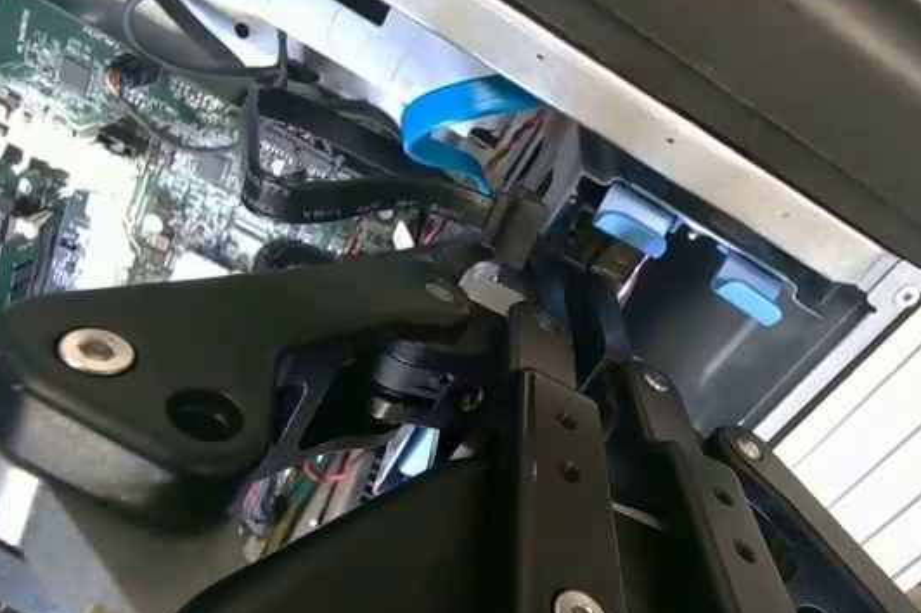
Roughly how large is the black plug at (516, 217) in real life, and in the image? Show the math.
Actual size: about 1.4 cm
Endpoints: (497, 259), (527, 193)
Apparent size = sqrt((527 - 497)^2 + (259 - 193)^2) = 72 px
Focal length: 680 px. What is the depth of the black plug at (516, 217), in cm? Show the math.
Distance from the camera = focal length * actual size / apparent size = 680 * 1.4 / 72 = 13.2 cm
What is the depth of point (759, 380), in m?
0.17
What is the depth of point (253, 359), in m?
0.07
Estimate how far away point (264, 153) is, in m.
0.28
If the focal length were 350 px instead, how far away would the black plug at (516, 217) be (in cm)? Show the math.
Distance from the camera = focal length * actual size / apparent size = 350 * 1.4 / 72 = 6.8 cm
